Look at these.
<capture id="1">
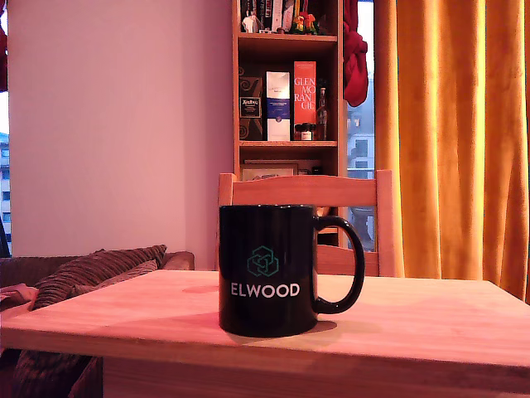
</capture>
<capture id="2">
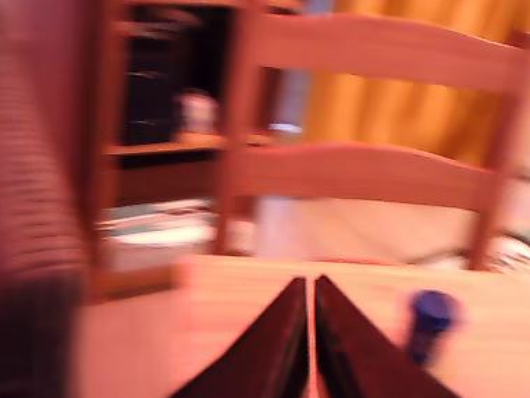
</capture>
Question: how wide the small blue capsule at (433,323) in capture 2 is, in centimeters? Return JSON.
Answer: {"answer_cm": 2.5}

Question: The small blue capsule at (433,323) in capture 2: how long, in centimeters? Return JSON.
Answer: {"answer_cm": 4.9}

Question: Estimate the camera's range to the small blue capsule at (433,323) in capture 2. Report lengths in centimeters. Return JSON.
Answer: {"answer_cm": 39.2}

